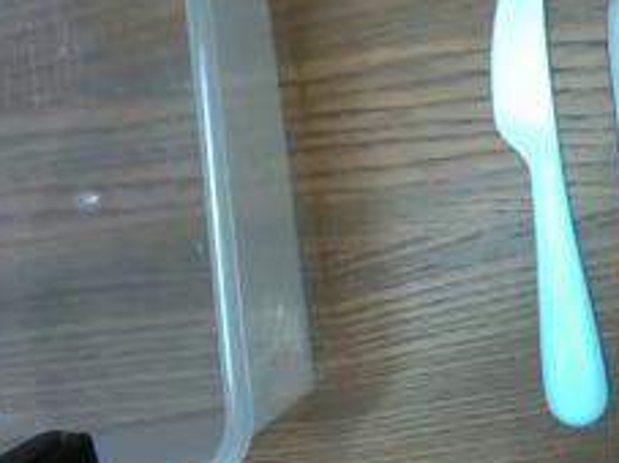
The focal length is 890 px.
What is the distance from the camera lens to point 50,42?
37.6 cm

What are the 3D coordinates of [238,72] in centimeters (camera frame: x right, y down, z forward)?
(-2.2, -5.2, 29.7)

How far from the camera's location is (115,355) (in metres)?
0.363

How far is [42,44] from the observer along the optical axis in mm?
377

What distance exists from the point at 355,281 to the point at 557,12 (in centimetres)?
12.5

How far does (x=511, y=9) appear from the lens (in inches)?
12.51

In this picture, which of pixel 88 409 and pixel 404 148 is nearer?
pixel 404 148

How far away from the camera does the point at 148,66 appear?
0.363 m

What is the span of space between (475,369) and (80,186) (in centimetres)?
16.9

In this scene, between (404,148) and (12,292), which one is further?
(12,292)

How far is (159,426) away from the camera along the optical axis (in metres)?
0.355

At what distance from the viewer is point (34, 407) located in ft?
1.222

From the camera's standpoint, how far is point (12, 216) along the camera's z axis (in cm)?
37.8

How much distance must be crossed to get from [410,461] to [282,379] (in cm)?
5.5

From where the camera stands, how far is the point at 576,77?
1.017 ft

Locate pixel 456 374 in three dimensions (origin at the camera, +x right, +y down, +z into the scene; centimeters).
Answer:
(5.4, 5.2, 32.1)

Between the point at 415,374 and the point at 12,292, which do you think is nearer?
the point at 415,374

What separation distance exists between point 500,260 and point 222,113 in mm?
121

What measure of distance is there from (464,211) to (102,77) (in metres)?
0.153

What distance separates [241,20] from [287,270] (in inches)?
3.53

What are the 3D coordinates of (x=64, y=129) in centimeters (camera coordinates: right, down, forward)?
(-9.3, -4.1, 37.3)
